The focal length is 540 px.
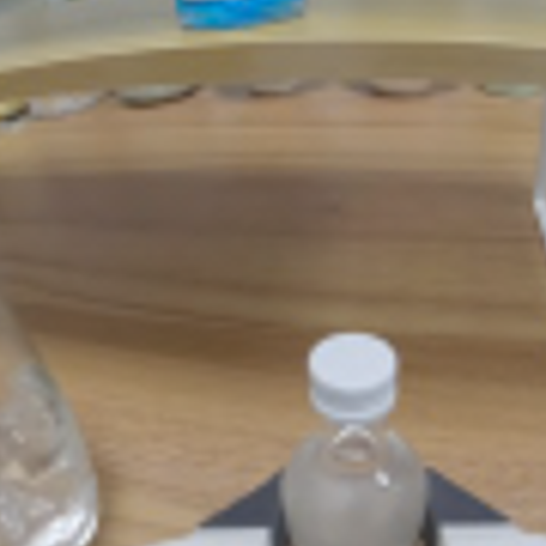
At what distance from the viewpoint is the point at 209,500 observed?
19.6 centimetres

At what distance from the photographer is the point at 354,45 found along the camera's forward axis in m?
0.12

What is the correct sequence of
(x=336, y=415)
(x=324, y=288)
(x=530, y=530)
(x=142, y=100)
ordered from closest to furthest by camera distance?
(x=336, y=415)
(x=530, y=530)
(x=324, y=288)
(x=142, y=100)

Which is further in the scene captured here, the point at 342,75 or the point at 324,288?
the point at 324,288

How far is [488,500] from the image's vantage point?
6.99 inches

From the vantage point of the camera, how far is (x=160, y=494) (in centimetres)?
20.0

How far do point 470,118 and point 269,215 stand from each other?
0.24 meters

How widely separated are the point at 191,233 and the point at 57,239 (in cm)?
10.4

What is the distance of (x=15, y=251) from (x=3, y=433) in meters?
0.27

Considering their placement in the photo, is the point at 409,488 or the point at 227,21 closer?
the point at 409,488

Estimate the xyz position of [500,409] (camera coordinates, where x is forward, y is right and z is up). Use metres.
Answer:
(0.211, 0.097, -0.062)

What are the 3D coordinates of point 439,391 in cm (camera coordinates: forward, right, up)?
(22.5, 7.3, -5.4)

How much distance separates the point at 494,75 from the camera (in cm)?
11.1

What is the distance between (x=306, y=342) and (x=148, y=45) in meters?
0.17

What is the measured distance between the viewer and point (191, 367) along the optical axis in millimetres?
256

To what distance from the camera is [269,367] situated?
9.85 inches

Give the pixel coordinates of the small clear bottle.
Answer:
(354, 506)

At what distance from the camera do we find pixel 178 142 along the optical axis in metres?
0.48
